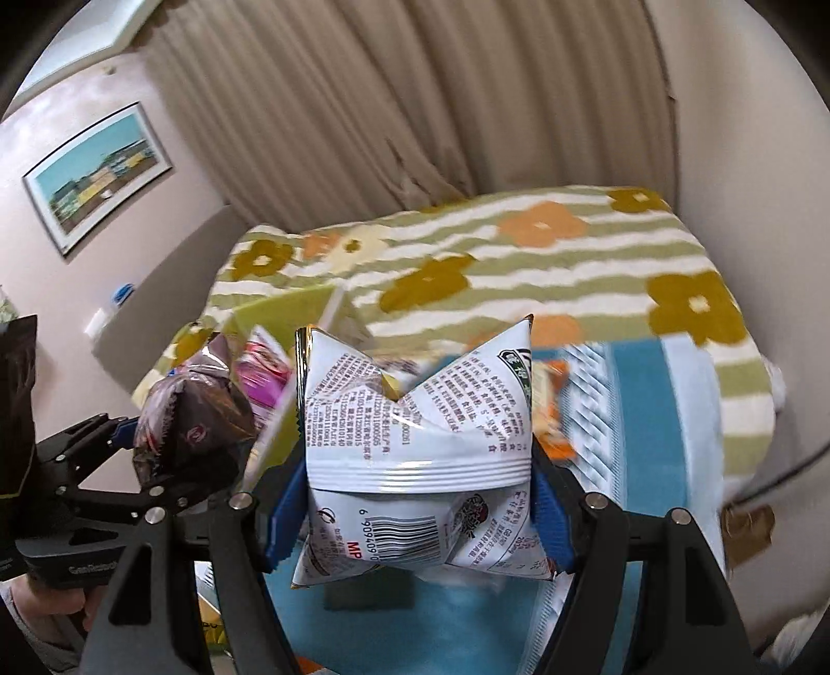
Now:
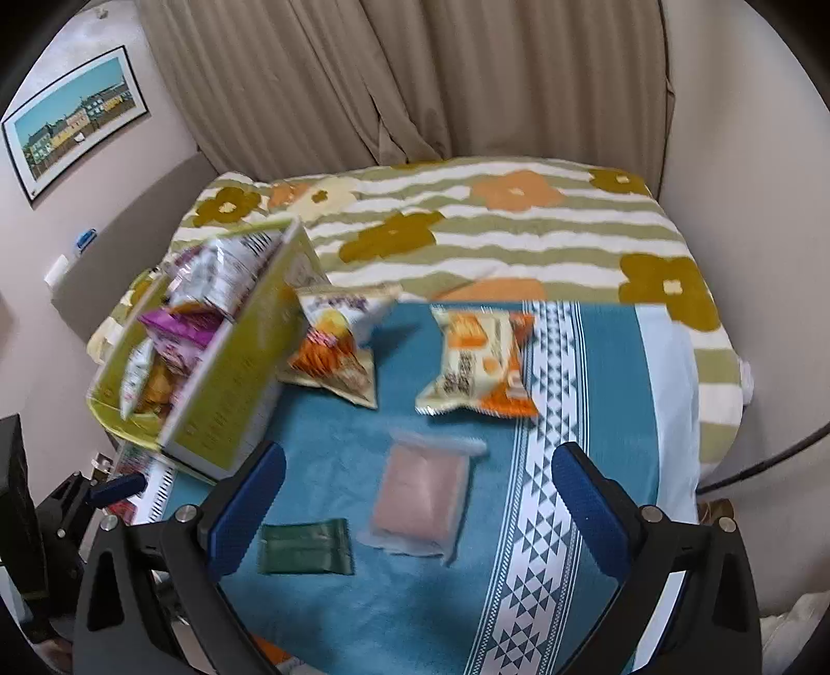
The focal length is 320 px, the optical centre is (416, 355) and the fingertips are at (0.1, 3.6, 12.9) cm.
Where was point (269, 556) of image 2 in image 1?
[334, 595]
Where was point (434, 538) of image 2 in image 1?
[488, 573]
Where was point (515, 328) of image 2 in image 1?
[554, 378]
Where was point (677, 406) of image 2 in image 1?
[704, 432]
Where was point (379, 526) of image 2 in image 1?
[439, 566]
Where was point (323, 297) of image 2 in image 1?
[374, 362]
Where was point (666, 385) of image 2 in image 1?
[693, 414]
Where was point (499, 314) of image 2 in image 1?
[538, 364]
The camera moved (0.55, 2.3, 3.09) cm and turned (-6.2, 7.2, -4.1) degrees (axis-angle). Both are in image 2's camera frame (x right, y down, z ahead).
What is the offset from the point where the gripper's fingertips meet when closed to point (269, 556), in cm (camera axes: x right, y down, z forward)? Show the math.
In image 1: (334, 595)
Lens distortion: too large to triangulate
Estimated depth ≈ 22.6 cm
Right of the camera ≈ -13.4 cm
Down from the camera ≈ 18.4 cm
Offset = (right, down, depth) - fingertips = (-13.4, 18.4, 22.6) - (0.1, 3.6, 12.9) = (-13.5, 14.8, 9.7) cm
Between the fingers? no
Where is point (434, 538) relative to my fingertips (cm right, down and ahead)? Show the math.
In image 1: (488, 573)
Lens distortion: too large to triangulate
Estimated depth ≈ 20.7 cm
Right of the camera ≈ 1.3 cm
Down from the camera ≈ 13.4 cm
Offset = (right, down, depth) - fingertips = (1.3, 13.4, 20.7) - (0.1, 3.6, 12.9) = (1.2, 9.8, 7.8) cm
Between the fingers? no
